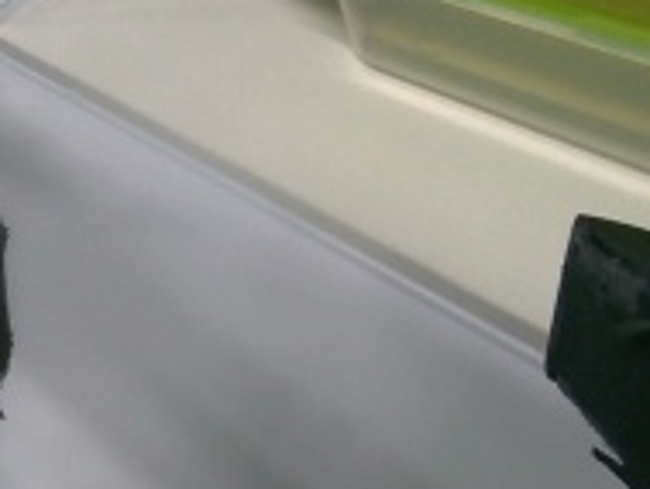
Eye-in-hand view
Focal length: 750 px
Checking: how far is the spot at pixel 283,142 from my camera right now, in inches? 9.1 inches, roughly.
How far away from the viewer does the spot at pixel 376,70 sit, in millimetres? Estimated at 247 millimetres.
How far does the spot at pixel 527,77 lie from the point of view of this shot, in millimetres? It's 208 millimetres away.
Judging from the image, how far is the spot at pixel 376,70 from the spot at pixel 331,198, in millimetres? Roughly 54 millimetres in a straight line.
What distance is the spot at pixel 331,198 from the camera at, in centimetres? Roughly 21.7 centimetres from the viewpoint.
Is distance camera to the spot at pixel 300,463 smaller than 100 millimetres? No
